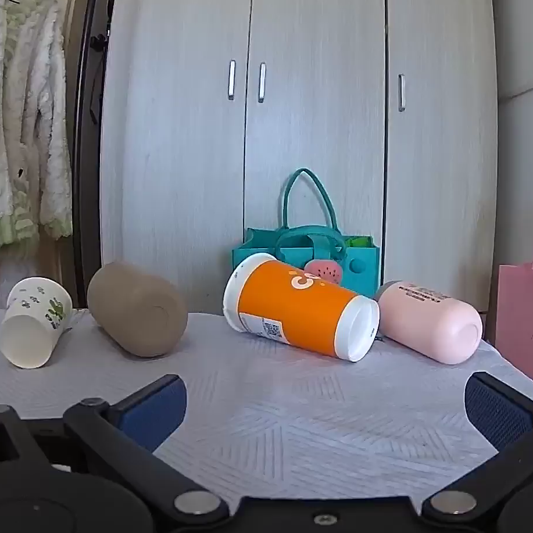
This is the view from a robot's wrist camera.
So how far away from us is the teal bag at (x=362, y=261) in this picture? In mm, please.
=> Depth: 848 mm.
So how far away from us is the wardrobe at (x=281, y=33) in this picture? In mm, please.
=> Depth: 919 mm.
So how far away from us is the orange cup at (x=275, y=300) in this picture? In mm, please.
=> Depth: 392 mm.
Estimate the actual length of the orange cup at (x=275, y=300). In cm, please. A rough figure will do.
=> I'd guess 15 cm.
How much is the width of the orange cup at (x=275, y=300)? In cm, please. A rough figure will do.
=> Somewhere near 7 cm.
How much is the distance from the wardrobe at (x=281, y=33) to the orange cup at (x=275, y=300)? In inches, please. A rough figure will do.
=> I'd say 32 in.
